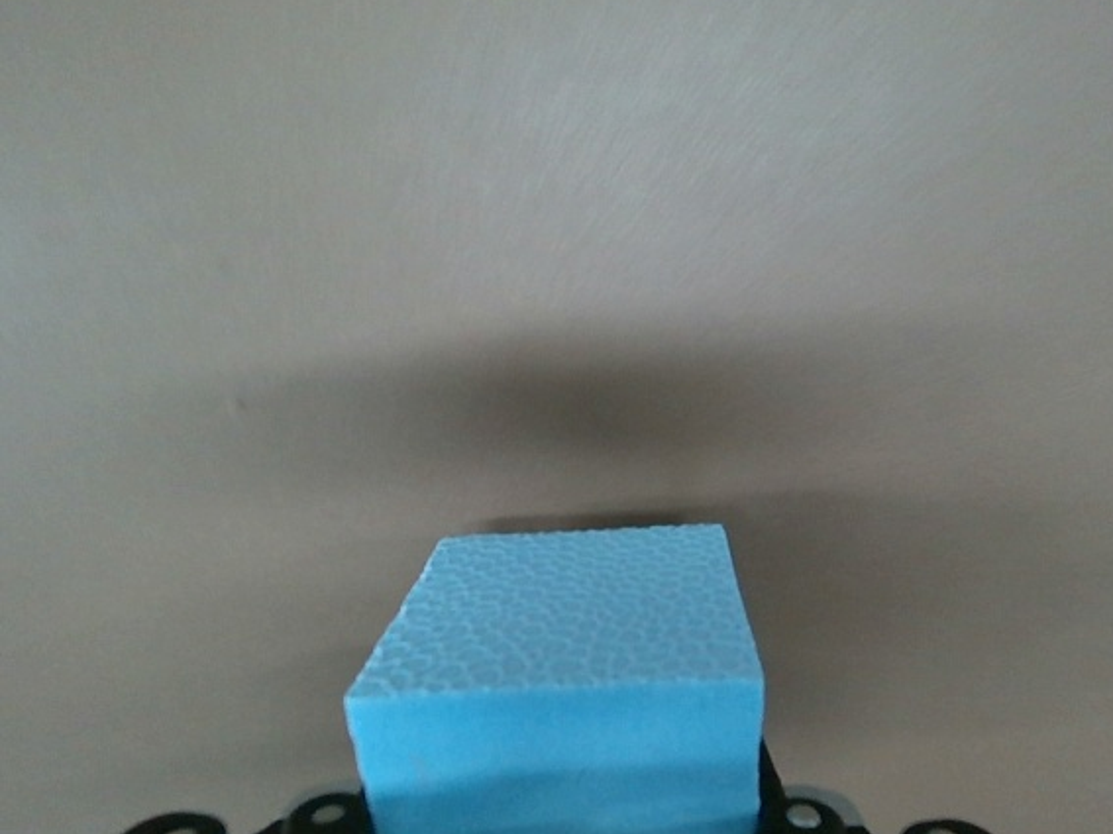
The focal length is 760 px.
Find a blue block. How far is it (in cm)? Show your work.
Position in the image: (556, 705)
Edges: (348, 721), (760, 721)
Size in the image = 760 − 348 = 412 px
Actual size ≈ 5.8 cm
Distance = focal length × actual size / size in the image = 760 × 5.8 / 412 = 10.7 cm
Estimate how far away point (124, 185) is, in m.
0.159
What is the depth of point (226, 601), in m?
0.185
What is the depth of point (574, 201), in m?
0.160
